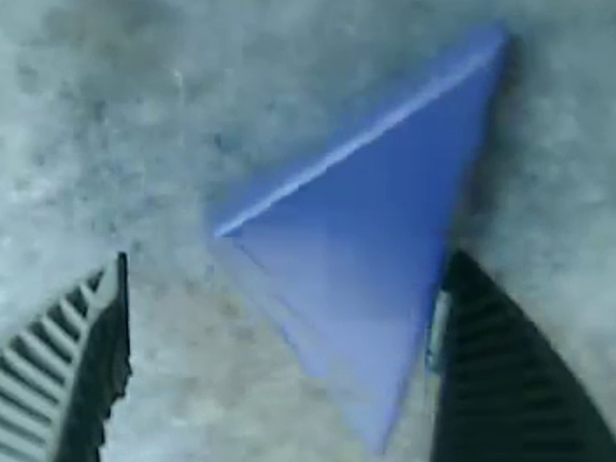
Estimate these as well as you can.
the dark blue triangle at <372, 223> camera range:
0.106 meters.
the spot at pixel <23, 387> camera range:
0.092 meters.
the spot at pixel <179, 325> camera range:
0.119 meters.
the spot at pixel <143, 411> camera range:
0.126 meters.
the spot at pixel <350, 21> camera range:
0.100 meters.
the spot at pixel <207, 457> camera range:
0.131 meters.
